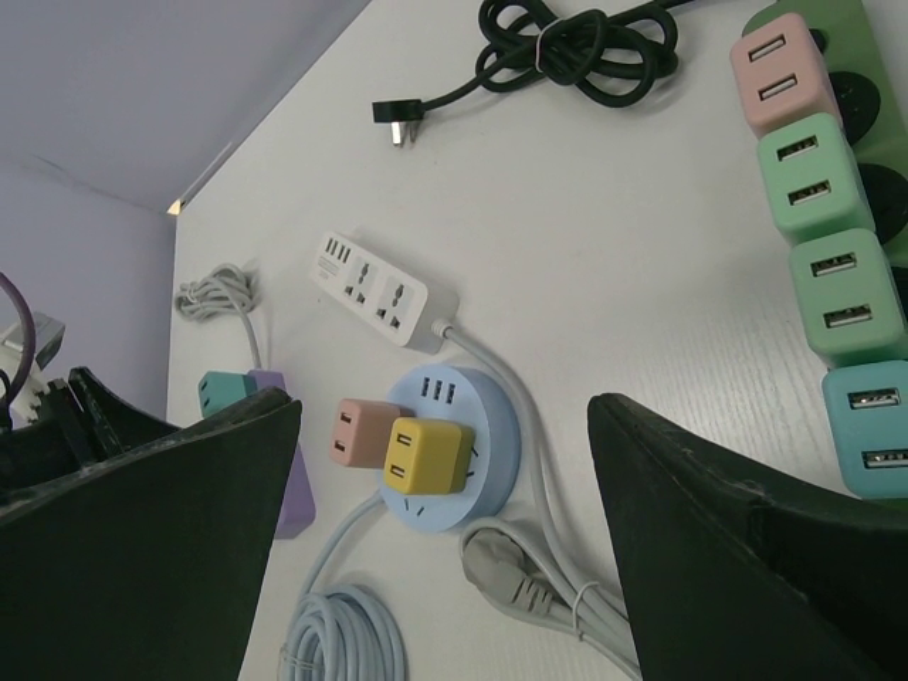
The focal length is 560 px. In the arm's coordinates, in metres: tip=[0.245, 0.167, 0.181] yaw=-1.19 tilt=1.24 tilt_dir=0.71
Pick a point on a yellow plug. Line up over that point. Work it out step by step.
Yellow plug: at (427, 461)
Spot straight below the gripper: (691, 435)
Error right in the picture: about -0.120 m
Error up in the picture: about -0.012 m
Picture right, in the arm's axes = (cos(yaw), sin(yaw)) = (cos(-1.19), sin(-1.19)) = (0.372, -0.928)
Picture up, in the arm's axes = (-sin(yaw), cos(yaw)) = (0.928, 0.372)
Move = error right * picture right + error up * picture up = -0.120 * (0.372, -0.928) + (-0.012) * (0.928, 0.372) = (-0.056, 0.107) m
New position = tip + move = (0.245, 0.167) + (-0.056, 0.107) = (0.189, 0.274) m
Length of the move = sqrt((-0.056)^2 + 0.107^2) = 0.121 m
Lined up before moving (within 0.02 m)? 0.121 >= 0.02, so no
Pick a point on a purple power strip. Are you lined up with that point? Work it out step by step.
Purple power strip: at (298, 510)
Spot straight below the gripper: (691, 435)
Error right in the picture: about -0.320 m
Error up in the picture: about -0.051 m
Picture right, in the arm's axes = (cos(yaw), sin(yaw)) = (cos(-1.19), sin(-1.19)) = (0.372, -0.928)
Picture up, in the arm's axes = (-sin(yaw), cos(yaw)) = (0.928, 0.372)
Move = error right * picture right + error up * picture up = -0.320 * (0.372, -0.928) + (-0.051) * (0.928, 0.372) = (-0.166, 0.278) m
New position = tip + move = (0.245, 0.167) + (-0.166, 0.278) = (0.079, 0.445) m
Length of the move = sqrt((-0.166)^2 + 0.278^2) = 0.324 m
Lined up (within 0.02 m)? 0.324 >= 0.02, so no
